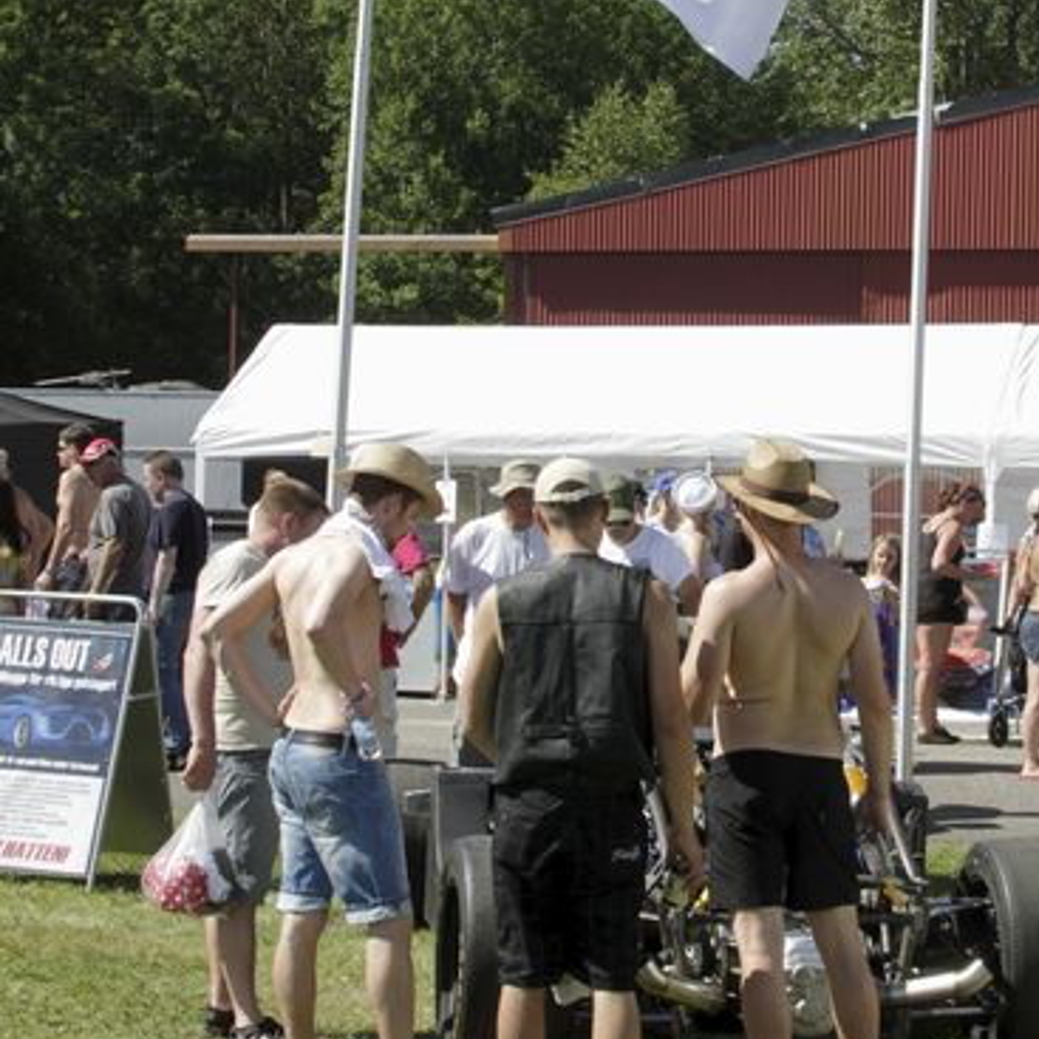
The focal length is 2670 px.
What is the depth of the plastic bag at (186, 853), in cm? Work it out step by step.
Edge pixels: (208, 793), (208, 916)
Actual span ≈ 36.1 cm
Apparent span = 916 − 793 = 123 px
Depth = focal length × actual span ÷ apparent span = 2670 × 36.1 ÷ 123 = 783.6 cm
